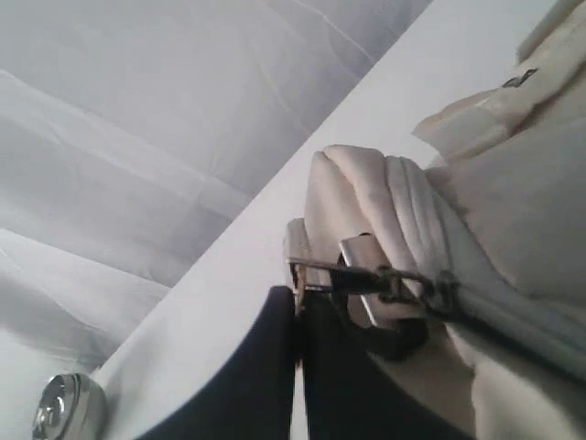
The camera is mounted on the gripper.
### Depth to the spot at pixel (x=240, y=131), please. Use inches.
28.8 inches, roughly.

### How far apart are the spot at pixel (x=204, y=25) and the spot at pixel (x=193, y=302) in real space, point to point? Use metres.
About 0.409 metres apart.

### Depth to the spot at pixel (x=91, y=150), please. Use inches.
It's roughly 27.4 inches from the lens.

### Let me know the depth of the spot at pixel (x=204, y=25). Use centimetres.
About 62.9 centimetres from the camera.

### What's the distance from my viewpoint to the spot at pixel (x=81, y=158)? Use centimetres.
About 69.8 centimetres from the camera.

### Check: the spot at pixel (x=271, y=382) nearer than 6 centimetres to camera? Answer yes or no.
no

